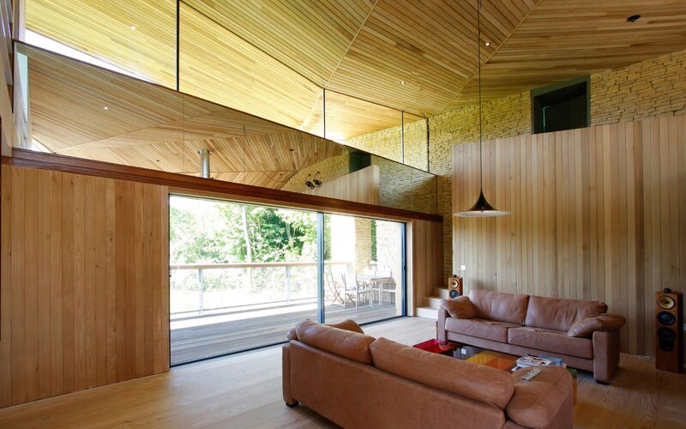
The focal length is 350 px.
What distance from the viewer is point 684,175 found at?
4.79 m

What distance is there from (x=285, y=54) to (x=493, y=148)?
169 inches

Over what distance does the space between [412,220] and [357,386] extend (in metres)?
5.90

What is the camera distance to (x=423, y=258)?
8305mm

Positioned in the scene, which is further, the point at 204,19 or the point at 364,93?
the point at 364,93

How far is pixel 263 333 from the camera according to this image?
6055 mm

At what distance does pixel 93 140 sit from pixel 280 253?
20.0 ft

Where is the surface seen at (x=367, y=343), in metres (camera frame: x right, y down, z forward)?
(0.18, 0.97, 2.60)

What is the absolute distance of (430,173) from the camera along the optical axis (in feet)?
30.6

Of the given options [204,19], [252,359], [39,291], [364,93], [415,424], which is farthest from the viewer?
[364,93]

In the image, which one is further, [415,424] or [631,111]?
[631,111]

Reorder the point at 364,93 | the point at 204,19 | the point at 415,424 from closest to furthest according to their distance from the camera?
the point at 415,424
the point at 204,19
the point at 364,93

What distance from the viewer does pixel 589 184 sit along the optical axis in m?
5.53

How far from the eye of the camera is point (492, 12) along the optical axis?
15.9ft

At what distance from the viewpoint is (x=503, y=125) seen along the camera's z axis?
8180mm

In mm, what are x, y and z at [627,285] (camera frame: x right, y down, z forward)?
(4197, 1044, 5117)

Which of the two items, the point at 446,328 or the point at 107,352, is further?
the point at 446,328

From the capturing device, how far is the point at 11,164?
329 cm

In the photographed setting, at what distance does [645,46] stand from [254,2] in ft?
21.1

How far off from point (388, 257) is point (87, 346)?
683 centimetres

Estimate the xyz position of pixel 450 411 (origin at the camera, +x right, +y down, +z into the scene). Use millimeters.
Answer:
(629, 1150, 2025)

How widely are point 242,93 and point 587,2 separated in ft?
21.2

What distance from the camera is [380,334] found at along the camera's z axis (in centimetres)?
611
